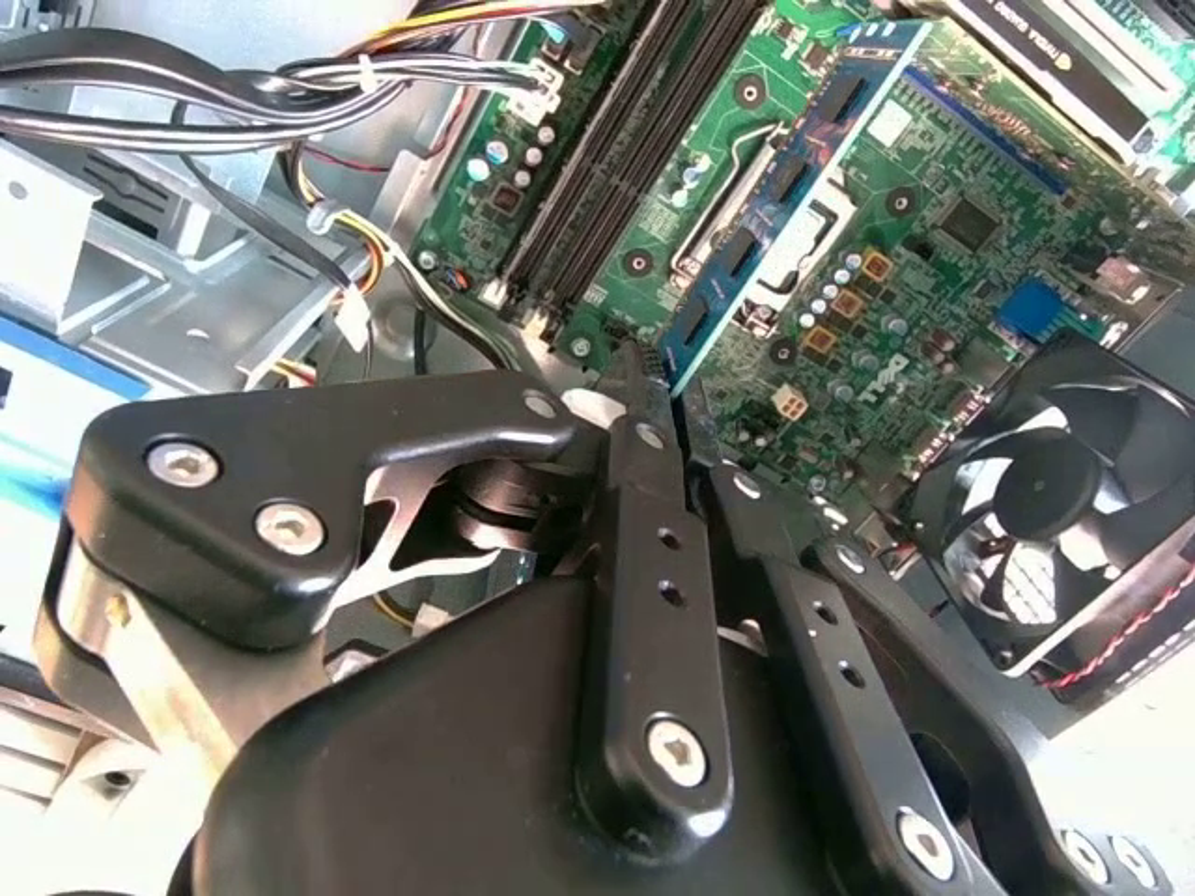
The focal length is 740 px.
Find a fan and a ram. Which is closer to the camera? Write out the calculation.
Fan: pixel (1046, 525), depth ≈ 23.2 cm
Ram: pixel (775, 224), depth ≈ 15.2 cm
Compare the depths: 15.2 < 23.2
Closer: ram
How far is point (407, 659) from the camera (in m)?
0.07
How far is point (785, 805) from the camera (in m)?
0.07
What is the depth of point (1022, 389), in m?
0.27
